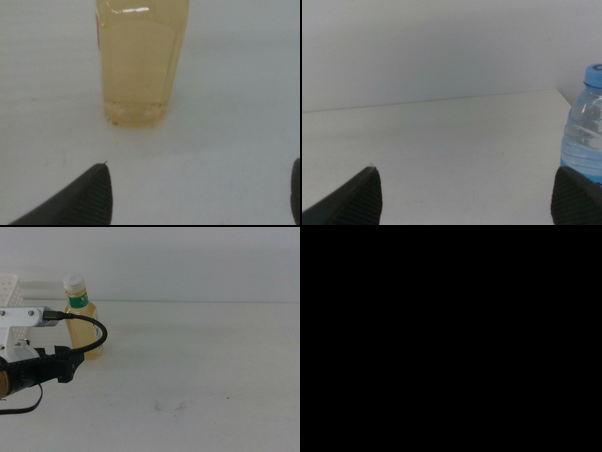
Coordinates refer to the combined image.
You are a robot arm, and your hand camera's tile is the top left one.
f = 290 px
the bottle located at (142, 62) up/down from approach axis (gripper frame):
up: 24 millimetres
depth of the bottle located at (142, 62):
209 millimetres
